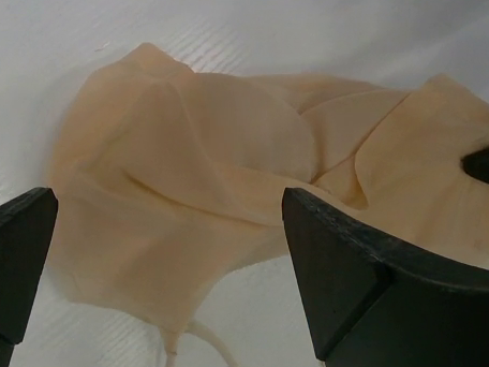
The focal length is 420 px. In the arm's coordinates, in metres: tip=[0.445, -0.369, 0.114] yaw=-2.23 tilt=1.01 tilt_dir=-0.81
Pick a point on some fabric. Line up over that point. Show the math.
Fabric: pixel (175, 164)
Spot straight below the gripper: (138, 194)
Error right in the image ≈ 0.020 m
Error up in the image ≈ 0.015 m
Image right, in the arm's axes = (cos(yaw), sin(yaw)) = (cos(-2.23), sin(-2.23)) = (-0.612, -0.790)
Image up, in the arm's axes = (-sin(yaw), cos(yaw)) = (0.790, -0.612)
Move = error right × image right + error up × image up = 0.020 × (-0.612, -0.790) + 0.015 × (0.790, -0.612) = (0.000, -0.025) m
Goal = tip + move = (0.445, -0.369) + (0.000, -0.025) = (0.445, -0.394) m
Length of the move = √(0.000² + (-0.025)²) = 0.025 m
Lined up to begin with (within 0.02 m)? 0.025 ≥ 0.02, so no
